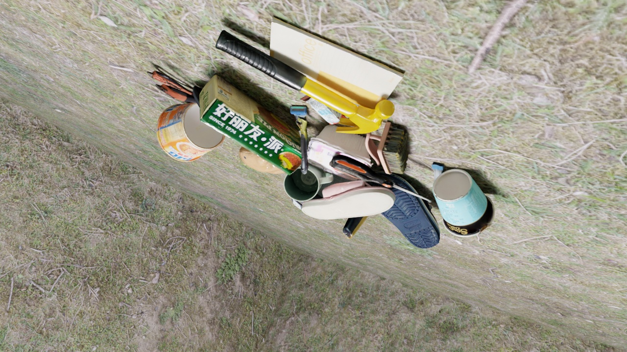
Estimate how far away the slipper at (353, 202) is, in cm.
106.3
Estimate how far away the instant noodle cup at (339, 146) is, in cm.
97.7
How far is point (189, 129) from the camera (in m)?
1.06
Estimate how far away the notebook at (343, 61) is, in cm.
71.2
